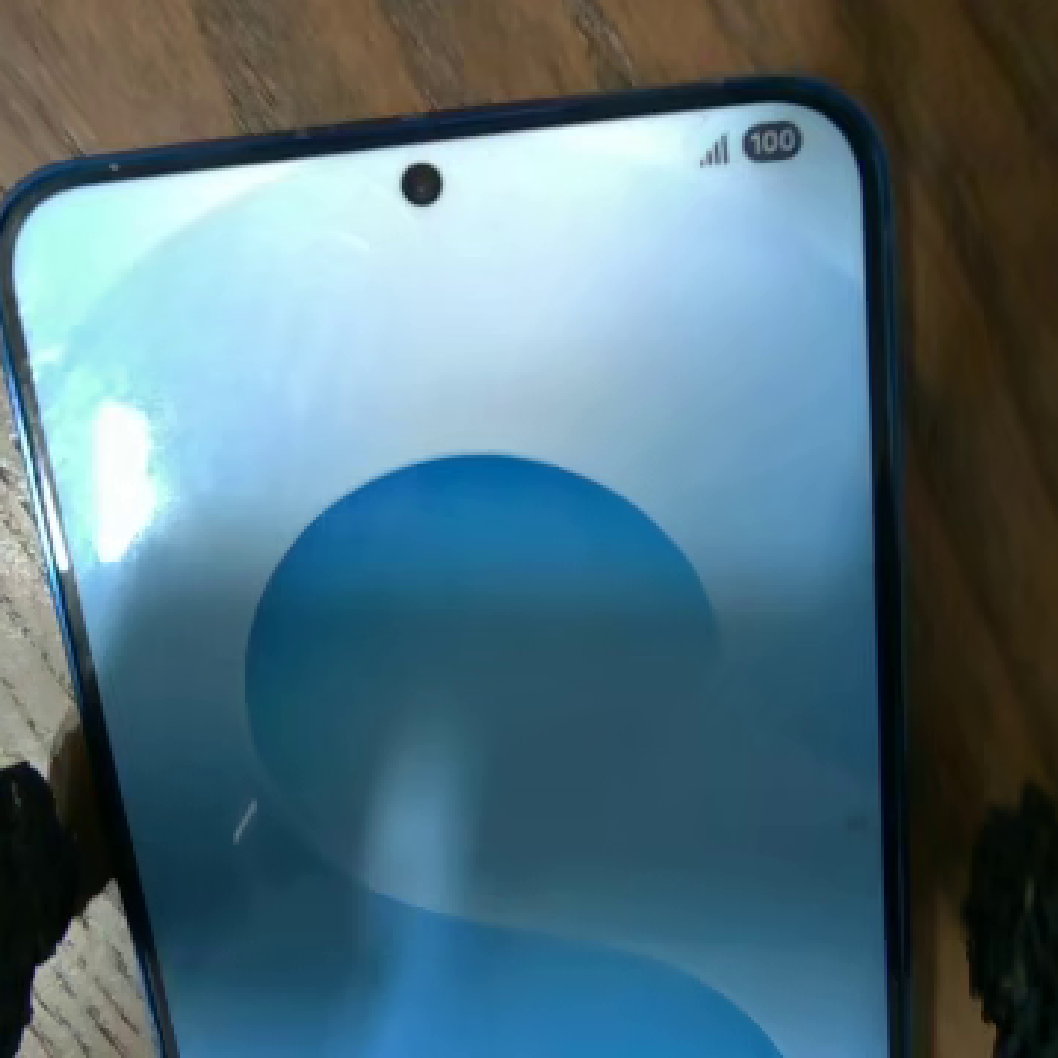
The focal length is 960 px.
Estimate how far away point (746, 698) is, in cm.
8.8
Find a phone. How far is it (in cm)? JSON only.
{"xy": [447, 364], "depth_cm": 8.3}
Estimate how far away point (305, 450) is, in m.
0.08
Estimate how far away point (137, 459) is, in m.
0.08
